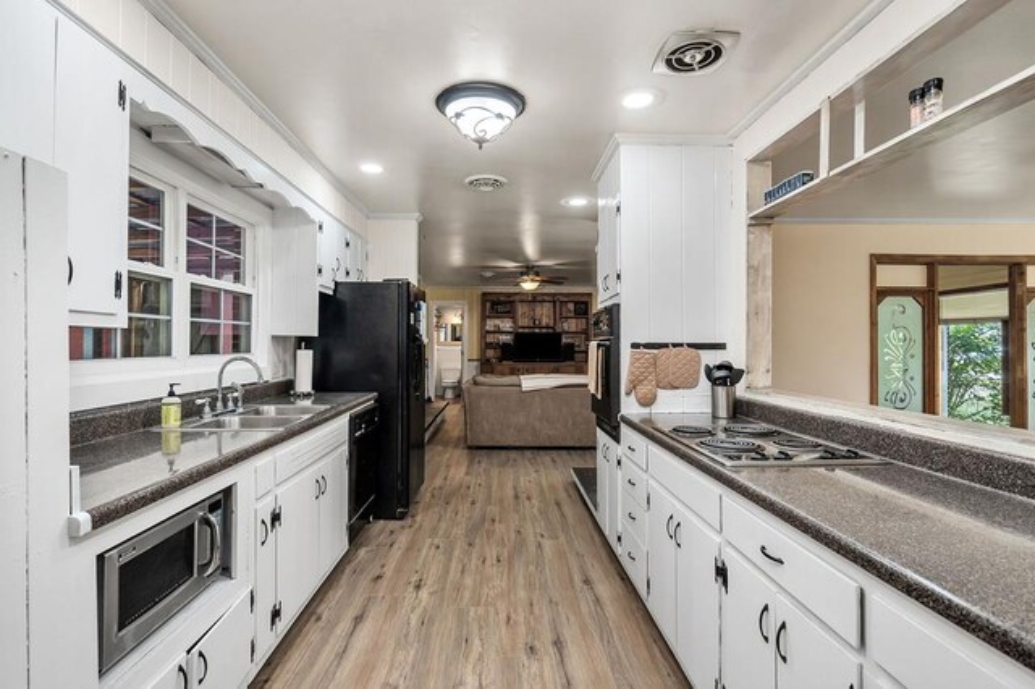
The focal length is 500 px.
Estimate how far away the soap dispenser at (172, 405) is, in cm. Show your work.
Opposite edges: (171, 382), (171, 428)
Physical size ≈ 18.0 cm
Size in the image = 428 - 382 = 46 px
Distance = focal length × physical size / size in the image = 500 × 18.0 / 46 = 195.7 cm
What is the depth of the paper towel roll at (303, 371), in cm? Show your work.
Opposite edges: (304, 348), (303, 394)
Physical size ≈ 30.1 cm
Size in the image = √((304 - 303)² + (394 - 348)²) = 46 px
Distance = focal length × physical size / size in the image = 500 × 30.1 / 46 = 327.2 cm
